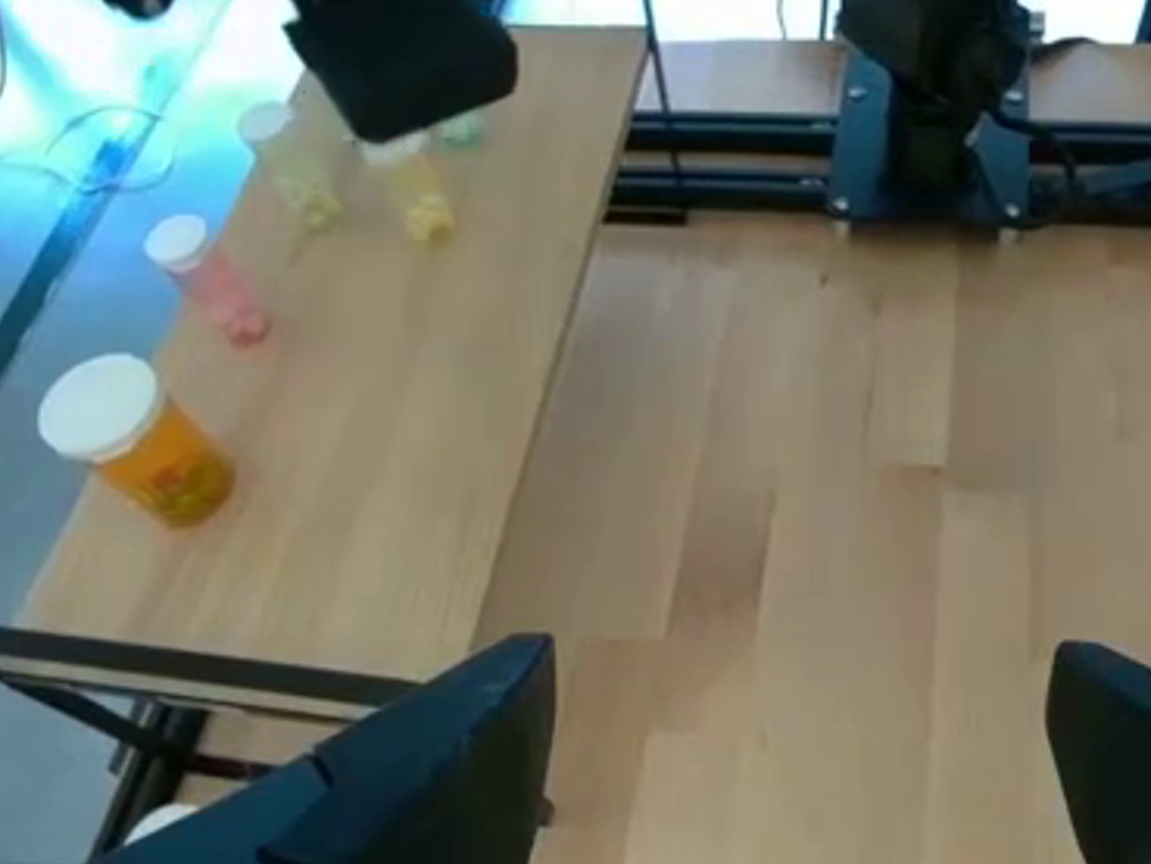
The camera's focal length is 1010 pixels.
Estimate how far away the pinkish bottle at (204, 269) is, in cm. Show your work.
Physical size ≈ 6.5 cm
Edges: (161, 222), (264, 334)
Size in pixels = √((264 − 161)² + (334 − 222)²) = 152 px
Distance = focal length × physical size / size in pixels = 1010 × 6.5 / 152 = 43.2 cm
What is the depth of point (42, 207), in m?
2.040
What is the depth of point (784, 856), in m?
0.480
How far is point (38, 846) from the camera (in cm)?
135.3
